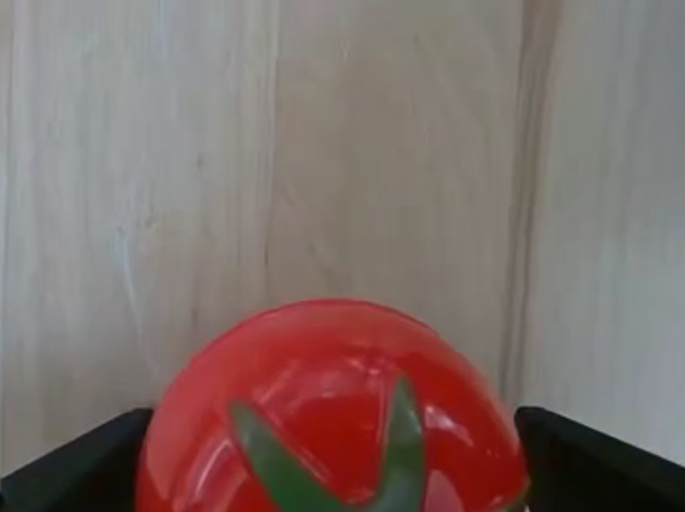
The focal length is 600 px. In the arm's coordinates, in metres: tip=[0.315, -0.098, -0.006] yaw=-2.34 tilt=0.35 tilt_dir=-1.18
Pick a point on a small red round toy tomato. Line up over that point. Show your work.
Small red round toy tomato: pixel (331, 481)
Going straight down, the gripper lands at: (338, 439)
Offset right in the image ≈ -0.009 m
Offset up in the image ≈ 0.002 m
Image right, in the arm's axes = (cos(yaw), sin(yaw)) = (cos(-2.34), sin(-2.34)) = (-0.696, -0.718)
Image up, in the arm's axes = (-sin(yaw), cos(yaw)) = (0.718, -0.696)
Move = offset right * image right + offset up * image up = -0.009 * (-0.696, -0.718) + 0.002 * (0.718, -0.696) = (0.008, 0.005) m
Target = tip + move = (0.315, -0.098) + (0.008, 0.005) = (0.323, -0.093) m
Length of the move = sqrt(0.008^2 + 0.005^2) = 0.009 m
Lined up to begin with (within 0.02 m)? 0.009 < 0.02, so yes
